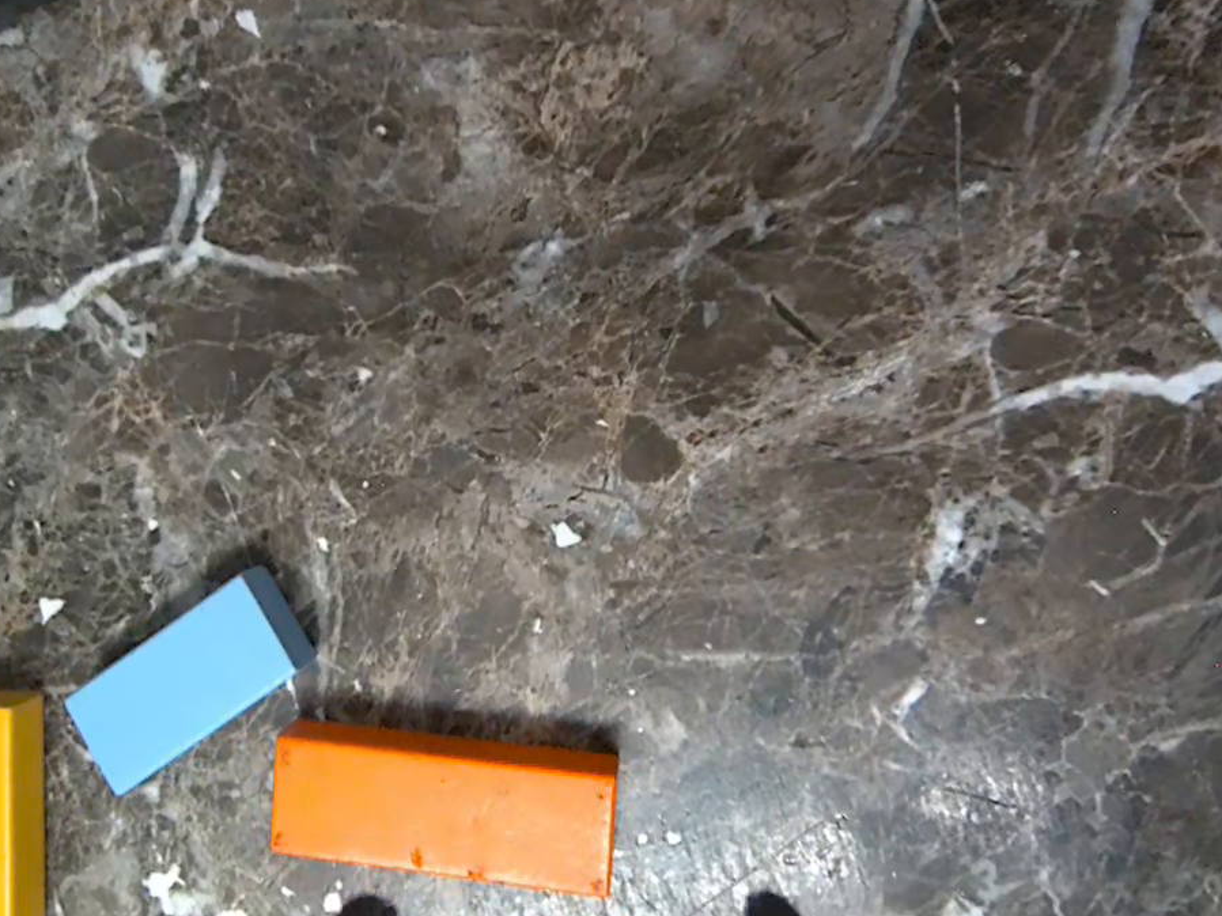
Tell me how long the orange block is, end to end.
End to end, the orange block spans about 8.8 cm.
